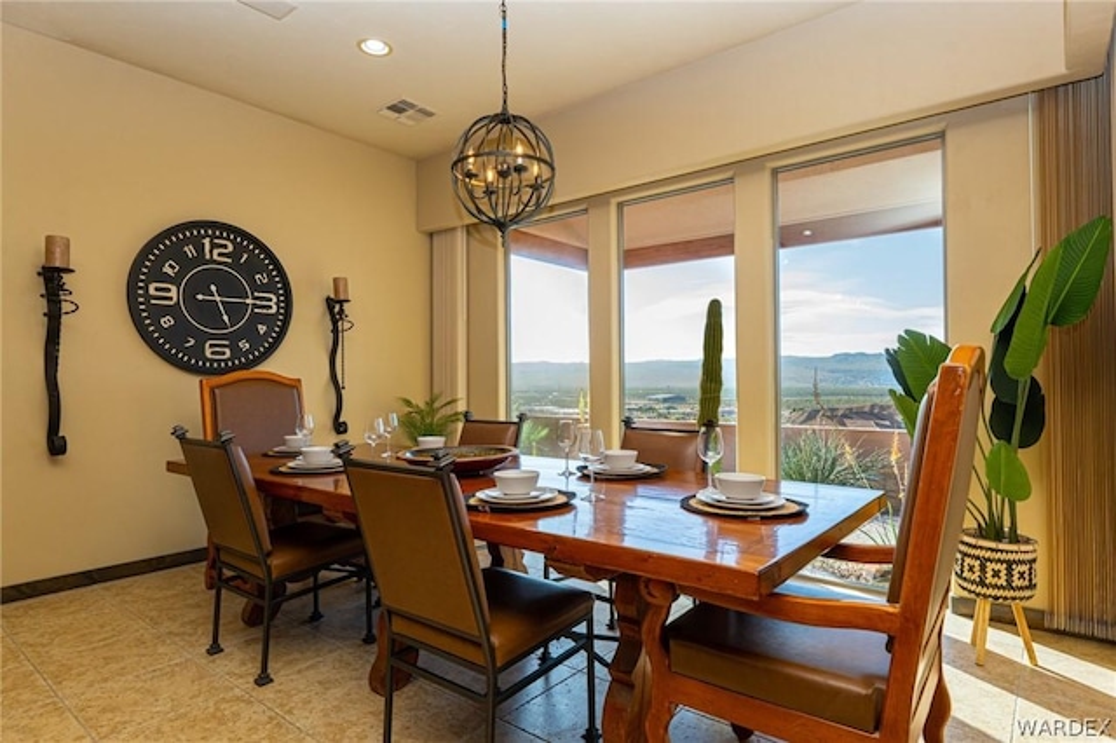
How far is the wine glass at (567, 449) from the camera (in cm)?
231.4
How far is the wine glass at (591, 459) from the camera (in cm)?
223.4
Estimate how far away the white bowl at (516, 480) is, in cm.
196.1
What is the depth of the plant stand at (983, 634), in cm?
244.9
